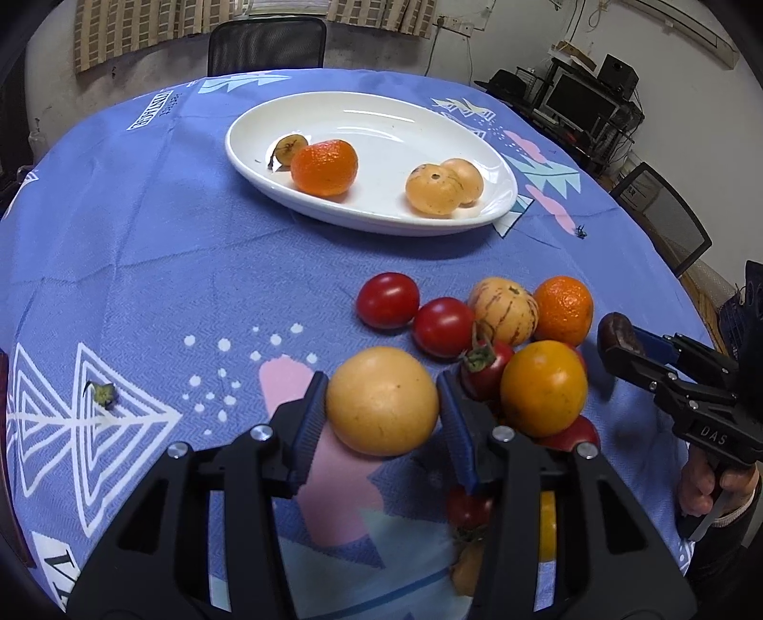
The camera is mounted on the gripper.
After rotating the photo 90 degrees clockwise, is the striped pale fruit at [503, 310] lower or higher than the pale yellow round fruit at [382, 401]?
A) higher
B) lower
B
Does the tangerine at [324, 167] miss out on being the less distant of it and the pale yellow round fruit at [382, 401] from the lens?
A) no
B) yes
B
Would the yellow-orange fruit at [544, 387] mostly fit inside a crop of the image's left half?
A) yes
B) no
B
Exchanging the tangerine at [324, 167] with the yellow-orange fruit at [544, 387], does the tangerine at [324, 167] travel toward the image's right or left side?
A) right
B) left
A
